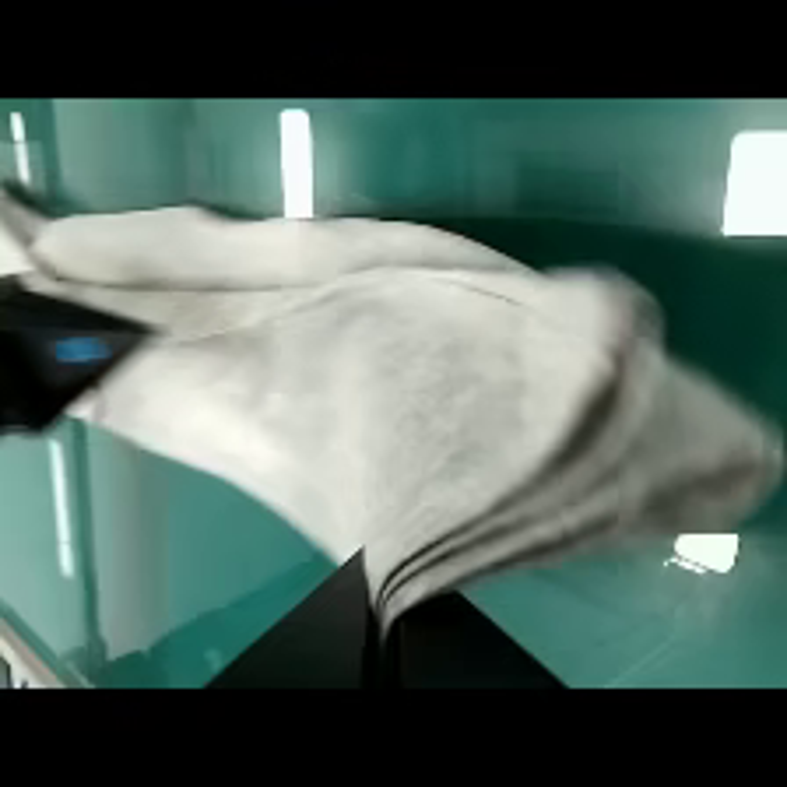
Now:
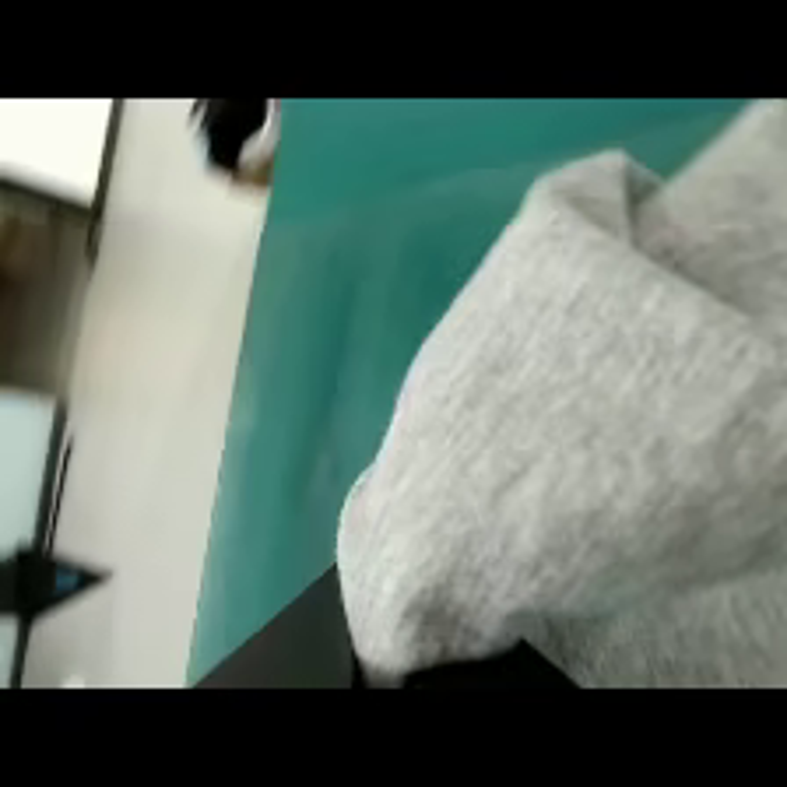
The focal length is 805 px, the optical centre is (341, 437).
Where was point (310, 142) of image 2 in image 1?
out of view
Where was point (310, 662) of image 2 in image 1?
on the gripper
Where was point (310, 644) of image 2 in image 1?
on the gripper
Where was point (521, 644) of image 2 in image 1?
on the gripper
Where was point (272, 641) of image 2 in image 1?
on the gripper
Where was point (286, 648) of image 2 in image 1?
on the gripper
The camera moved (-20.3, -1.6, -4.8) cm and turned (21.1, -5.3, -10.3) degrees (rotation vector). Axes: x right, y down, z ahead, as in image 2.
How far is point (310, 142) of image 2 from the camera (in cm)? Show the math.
Same point in image 1: out of view, so can't triangulate
Depth ≈ 74.6 cm
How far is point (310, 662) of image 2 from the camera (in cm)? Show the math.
Same point in image 1: it moves with the camera, so can't triangulate
Depth ≈ 11.6 cm
